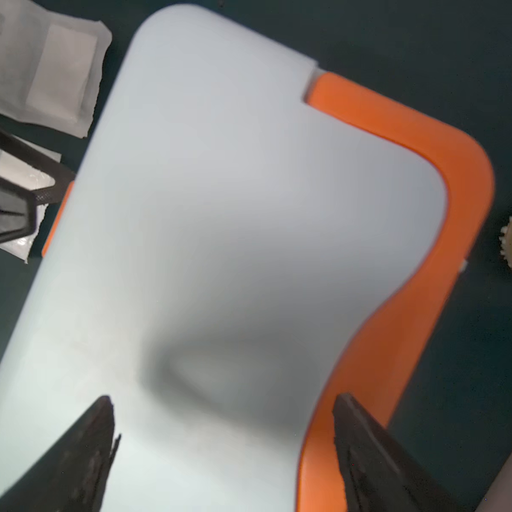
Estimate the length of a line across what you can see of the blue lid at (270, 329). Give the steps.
True size ~ 14.6 cm
Opposite edges: (52, 237), (405, 386)
Size in the image = sqrt((405 - 52)**2 + (386 - 237)**2) = 383 px
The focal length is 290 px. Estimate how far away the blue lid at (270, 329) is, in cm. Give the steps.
Distance = focal length * true size / size in the image = 290 * 14.6 / 383 = 11.1 cm
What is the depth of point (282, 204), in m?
0.110
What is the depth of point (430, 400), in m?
0.259
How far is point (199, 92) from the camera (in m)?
0.111
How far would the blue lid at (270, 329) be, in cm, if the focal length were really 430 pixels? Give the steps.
Distance = focal length * true size / size in the image = 430 * 14.6 / 383 = 16.4 cm
